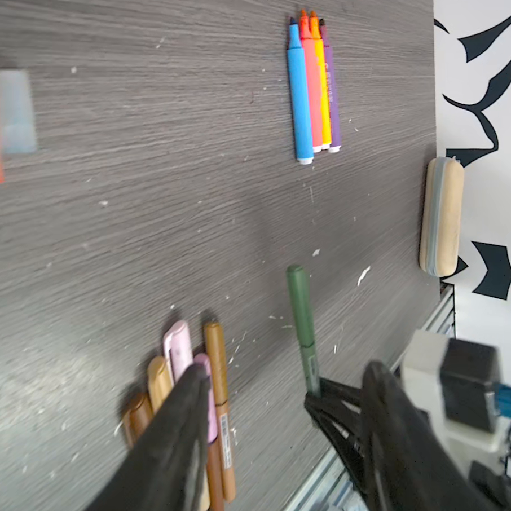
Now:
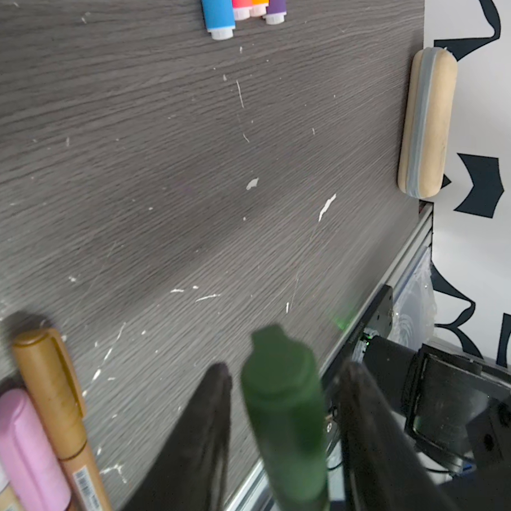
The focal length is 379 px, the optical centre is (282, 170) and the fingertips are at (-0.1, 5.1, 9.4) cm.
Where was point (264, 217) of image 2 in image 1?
[322, 276]
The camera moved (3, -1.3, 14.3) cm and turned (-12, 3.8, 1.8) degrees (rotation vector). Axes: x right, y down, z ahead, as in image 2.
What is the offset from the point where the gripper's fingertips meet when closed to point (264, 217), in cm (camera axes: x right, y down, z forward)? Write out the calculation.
Match in image 1: (322, 276)
Lens distortion: small
With the camera's turn undone = (322, 276) rotated by (12, -3.8, -1.8) degrees = (298, 193)
Parallax in x = 298 − 264 = 34 px
Pixels from centre = 298 − 282 = 16 px
Depth = (focal length × move right − pixels from centre × move ahead) ÷ parallax = (379 × 3 − 16 × 14.3) ÷ 34 = (1137 − 228.8) ÷ 34 = 908.2 ÷ 34 = 26.7 cm
Right of the camera ≈ -1.3 cm
Down from the camera ≈ 3.1 cm
Offset = (right, down, depth) − fingertips = (-1.3, 3.1, 26.7) − (-0.1, 5.1, 9.4) = (-1.2, -2.0, 17.3) cm
Between the fingers? no
